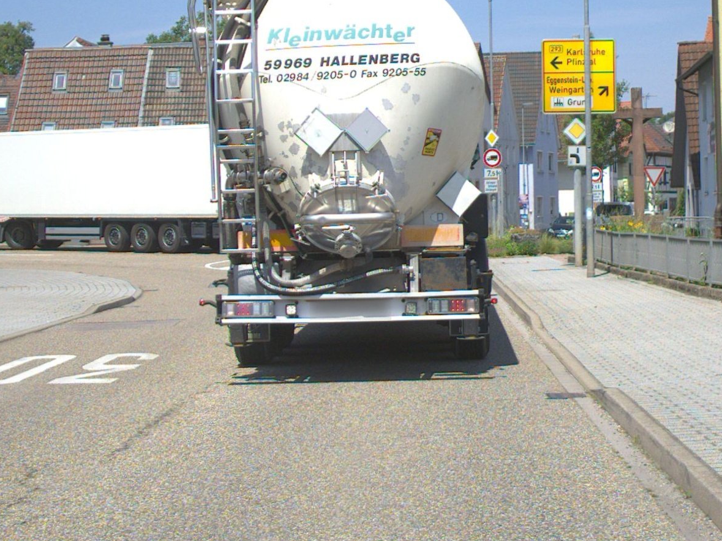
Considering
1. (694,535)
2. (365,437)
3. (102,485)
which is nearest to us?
(694,535)

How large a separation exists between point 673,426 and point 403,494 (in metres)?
2.72

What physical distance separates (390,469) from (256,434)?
91.2 inches

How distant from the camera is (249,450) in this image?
13546 mm

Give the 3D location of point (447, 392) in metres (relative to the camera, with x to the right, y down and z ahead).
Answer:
(0.73, 1.01, 17.47)

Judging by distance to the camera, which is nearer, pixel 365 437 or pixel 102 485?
pixel 102 485

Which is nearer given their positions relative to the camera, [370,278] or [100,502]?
[100,502]

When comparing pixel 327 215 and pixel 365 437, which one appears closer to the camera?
pixel 365 437

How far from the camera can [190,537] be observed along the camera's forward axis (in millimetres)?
9894

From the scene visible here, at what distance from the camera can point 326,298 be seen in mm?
17816

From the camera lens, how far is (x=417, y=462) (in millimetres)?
12680

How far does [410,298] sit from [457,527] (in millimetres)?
7825

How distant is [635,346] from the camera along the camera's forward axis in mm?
21451

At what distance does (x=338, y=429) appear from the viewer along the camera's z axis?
14641 millimetres

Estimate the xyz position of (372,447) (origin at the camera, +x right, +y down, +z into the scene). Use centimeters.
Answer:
(7, 113, 1355)

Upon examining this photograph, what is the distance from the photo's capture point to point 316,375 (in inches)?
768

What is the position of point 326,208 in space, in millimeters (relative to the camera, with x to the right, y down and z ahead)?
(-293, -529, 17920)

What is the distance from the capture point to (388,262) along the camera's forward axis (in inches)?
813

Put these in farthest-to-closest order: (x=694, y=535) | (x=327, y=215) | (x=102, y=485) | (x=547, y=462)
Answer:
1. (x=327, y=215)
2. (x=547, y=462)
3. (x=102, y=485)
4. (x=694, y=535)

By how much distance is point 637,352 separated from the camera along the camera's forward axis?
20.6 metres

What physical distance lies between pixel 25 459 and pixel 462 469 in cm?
280

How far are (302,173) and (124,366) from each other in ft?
13.1

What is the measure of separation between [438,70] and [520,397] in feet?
9.64
